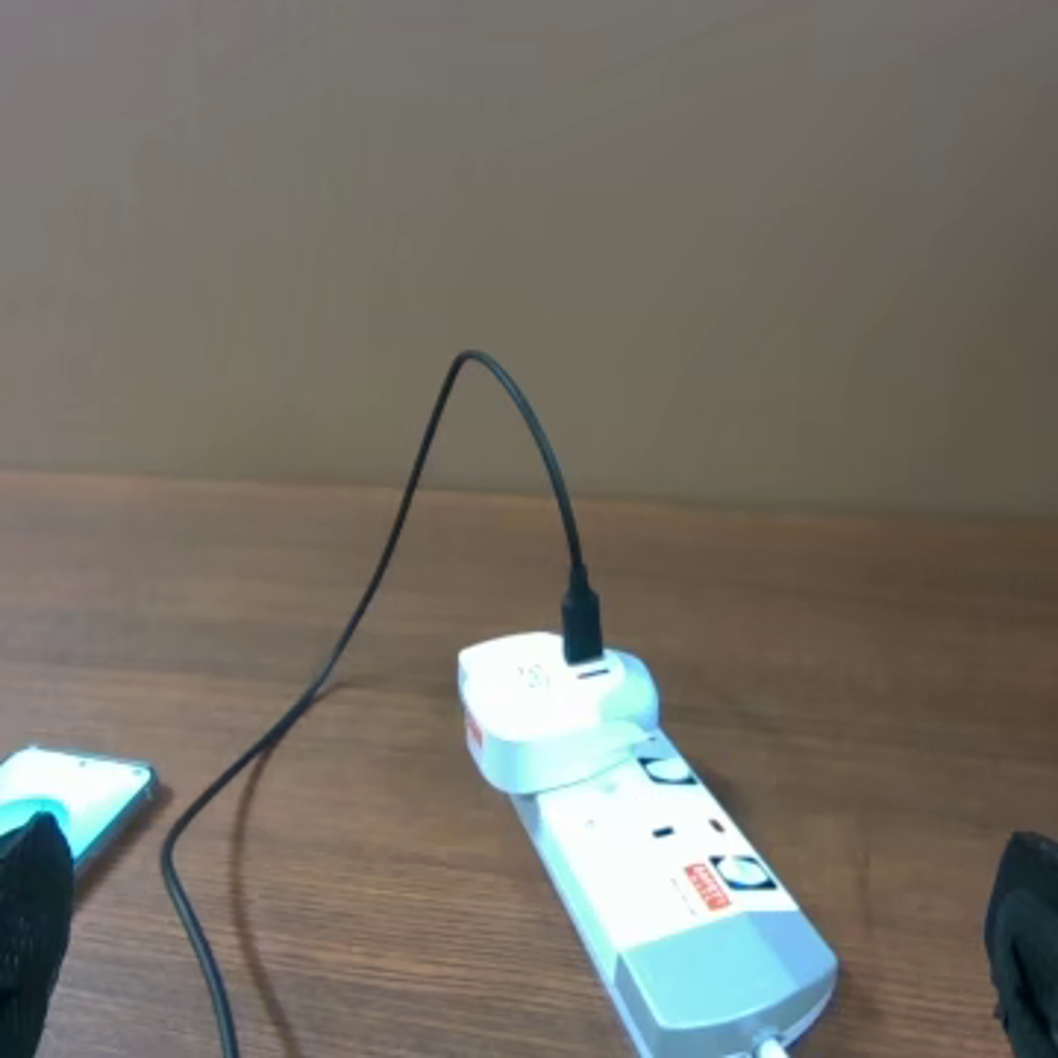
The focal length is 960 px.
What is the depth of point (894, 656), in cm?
46.7
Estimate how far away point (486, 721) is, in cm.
33.9
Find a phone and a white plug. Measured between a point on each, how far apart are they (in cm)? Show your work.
Phone: at (86, 789), depth ≈ 37.1 cm
White plug: at (556, 718), depth ≈ 33.6 cm
Gap across the image ≈ 18.6 cm
Depth gap = 37.1 - 33.6 = 3.5 cm
Distance = √(gap across the image² + depth gap²) = √(18.6² + 3.5²) = 18.9 cm
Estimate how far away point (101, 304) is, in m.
0.640
